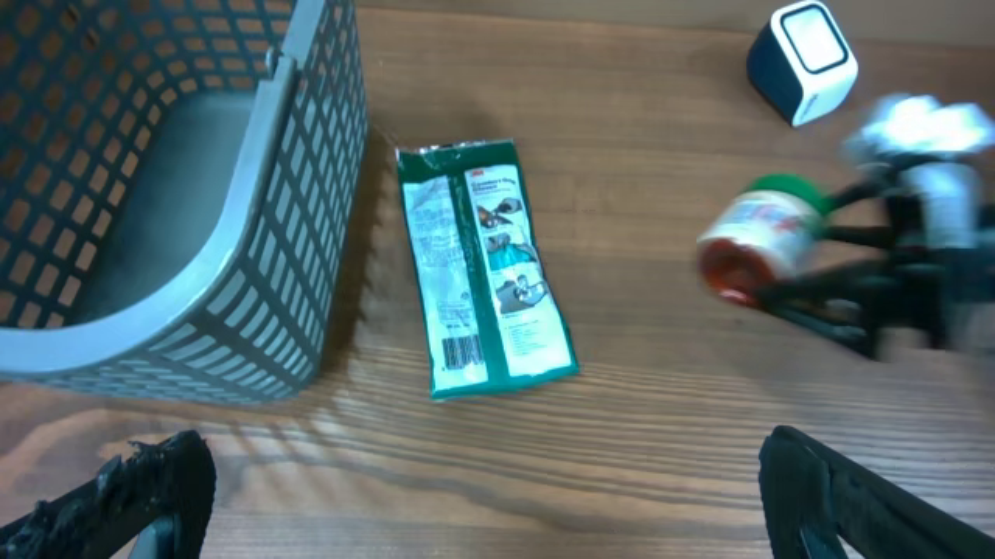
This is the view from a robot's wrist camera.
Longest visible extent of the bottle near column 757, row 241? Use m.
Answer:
Estimated 0.100 metres.
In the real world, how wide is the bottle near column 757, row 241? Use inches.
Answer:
About 2.5 inches.
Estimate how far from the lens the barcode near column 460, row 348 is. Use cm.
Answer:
The camera is 47.2 centimetres from the barcode near column 460, row 348.
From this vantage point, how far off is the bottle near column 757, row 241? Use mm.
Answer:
It's roughly 332 millimetres from the lens.
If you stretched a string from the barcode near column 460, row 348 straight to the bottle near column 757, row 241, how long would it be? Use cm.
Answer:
Around 26.5 centimetres.
